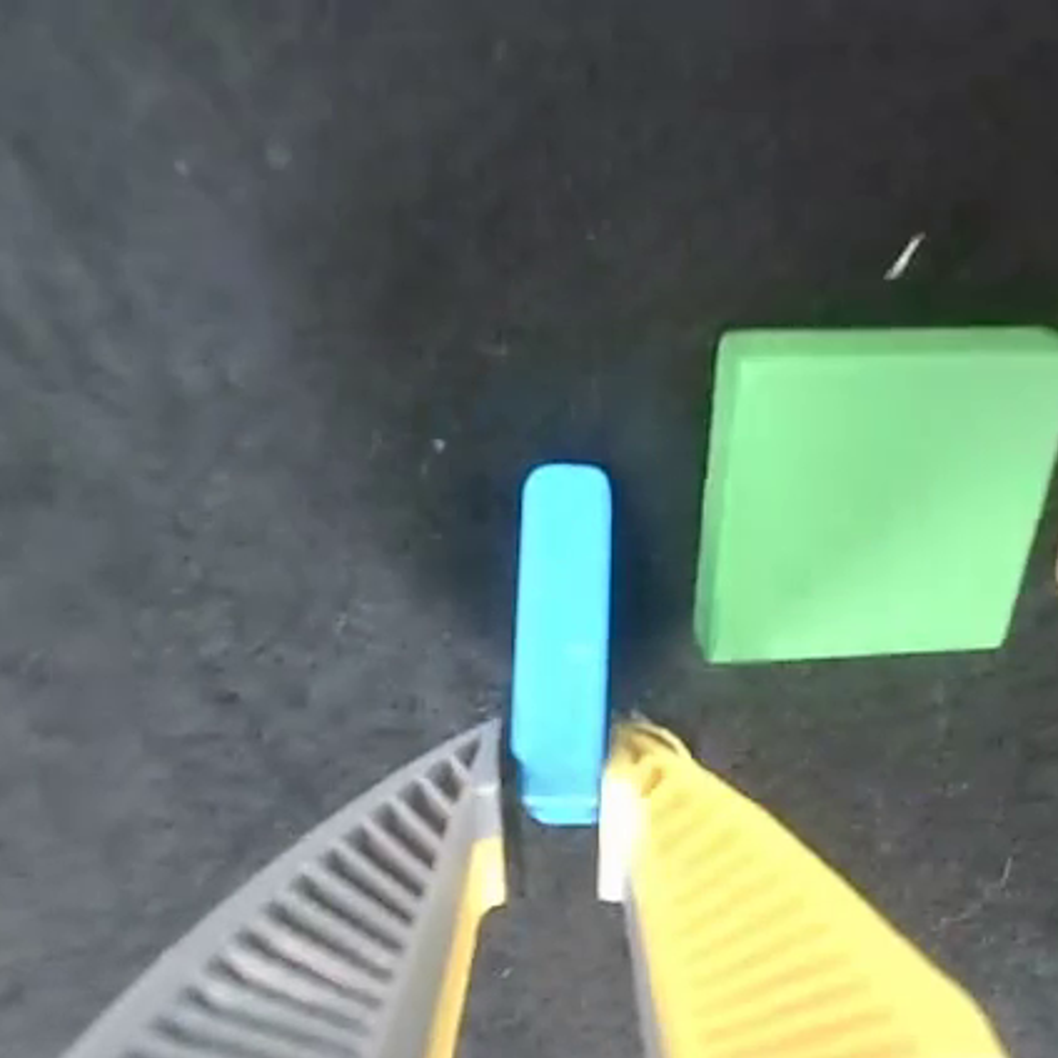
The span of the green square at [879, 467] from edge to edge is 3.6 centimetres.
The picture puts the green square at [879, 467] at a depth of 11.6 centimetres.
